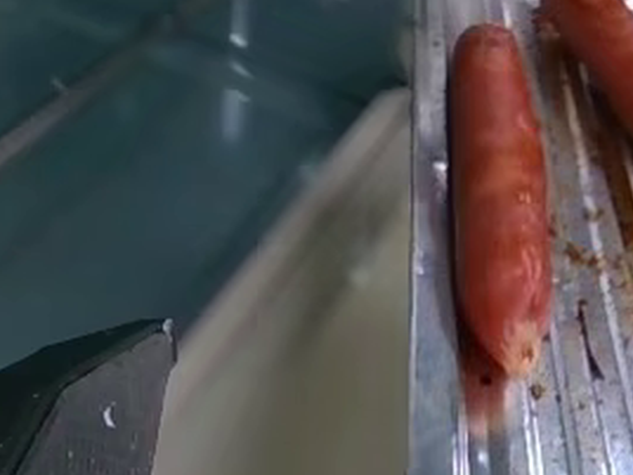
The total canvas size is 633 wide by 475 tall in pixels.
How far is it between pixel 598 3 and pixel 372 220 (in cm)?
11.0

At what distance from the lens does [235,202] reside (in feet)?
1.005

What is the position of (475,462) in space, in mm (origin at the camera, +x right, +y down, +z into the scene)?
(27, 38, 153)

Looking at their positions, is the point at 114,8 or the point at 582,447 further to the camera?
the point at 114,8

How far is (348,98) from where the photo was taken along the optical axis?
13.42 inches

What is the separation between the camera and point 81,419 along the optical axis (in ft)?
0.262

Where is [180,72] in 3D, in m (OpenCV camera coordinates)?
(-0.049, -0.061, 0.354)

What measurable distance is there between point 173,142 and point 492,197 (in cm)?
16.7

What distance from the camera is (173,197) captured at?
0.997 feet

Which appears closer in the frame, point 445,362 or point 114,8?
point 445,362

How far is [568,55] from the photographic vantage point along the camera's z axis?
261mm

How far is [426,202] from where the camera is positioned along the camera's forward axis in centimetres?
19.1

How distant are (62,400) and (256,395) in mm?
187

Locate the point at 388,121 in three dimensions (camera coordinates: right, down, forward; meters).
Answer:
(0.025, -0.039, 0.322)

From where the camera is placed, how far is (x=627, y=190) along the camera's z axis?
0.220 meters

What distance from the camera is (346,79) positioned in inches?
13.31

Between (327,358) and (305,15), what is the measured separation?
0.416 ft

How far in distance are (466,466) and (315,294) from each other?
0.151m

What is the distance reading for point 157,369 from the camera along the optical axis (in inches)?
3.89

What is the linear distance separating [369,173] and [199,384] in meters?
0.104

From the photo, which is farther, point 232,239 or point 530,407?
point 232,239
